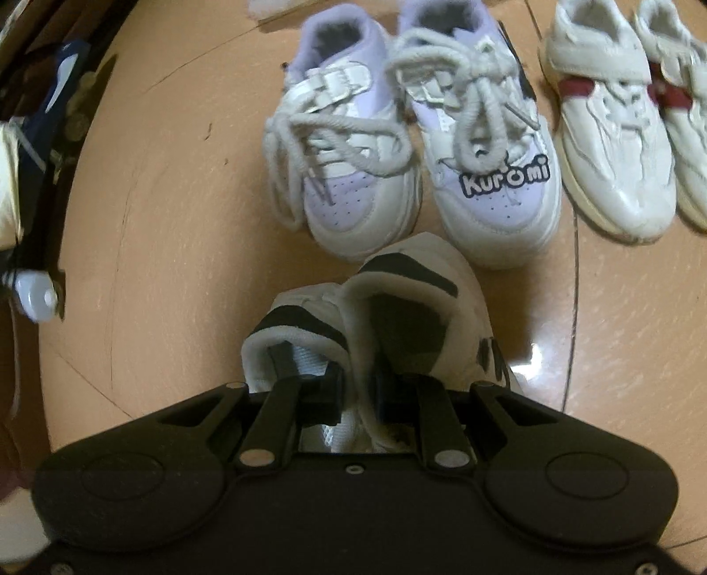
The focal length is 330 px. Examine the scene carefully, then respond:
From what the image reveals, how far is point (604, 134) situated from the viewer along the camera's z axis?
0.126m

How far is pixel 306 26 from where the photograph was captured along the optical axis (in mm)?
169

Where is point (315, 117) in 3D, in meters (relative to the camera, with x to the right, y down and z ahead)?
(-0.022, -0.092, 0.164)

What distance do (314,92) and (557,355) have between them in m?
0.210

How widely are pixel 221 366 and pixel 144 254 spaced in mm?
190

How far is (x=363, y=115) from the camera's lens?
16.7 centimetres

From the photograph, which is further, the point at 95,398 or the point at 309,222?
the point at 95,398

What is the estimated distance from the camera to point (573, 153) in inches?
5.52

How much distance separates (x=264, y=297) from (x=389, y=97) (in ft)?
0.571

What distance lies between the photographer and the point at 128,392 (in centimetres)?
35.0

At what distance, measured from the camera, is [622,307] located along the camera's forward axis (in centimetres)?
15.1

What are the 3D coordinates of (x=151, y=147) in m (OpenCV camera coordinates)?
(-0.287, -0.194, 0.370)

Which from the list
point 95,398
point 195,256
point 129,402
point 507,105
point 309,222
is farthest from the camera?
point 95,398

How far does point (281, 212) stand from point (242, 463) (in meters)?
0.188

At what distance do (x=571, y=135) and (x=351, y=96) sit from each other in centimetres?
12.6

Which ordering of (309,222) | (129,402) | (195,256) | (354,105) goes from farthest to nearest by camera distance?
(129,402) > (195,256) > (309,222) > (354,105)

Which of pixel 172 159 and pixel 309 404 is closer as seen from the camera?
pixel 309 404

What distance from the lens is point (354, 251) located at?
201 mm

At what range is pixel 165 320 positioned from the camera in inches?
12.39

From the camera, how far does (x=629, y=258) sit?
150 millimetres

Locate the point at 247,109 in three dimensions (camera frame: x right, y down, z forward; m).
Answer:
(-0.110, -0.180, 0.289)

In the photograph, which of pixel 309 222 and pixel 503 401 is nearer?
pixel 503 401

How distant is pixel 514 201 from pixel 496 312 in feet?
0.223
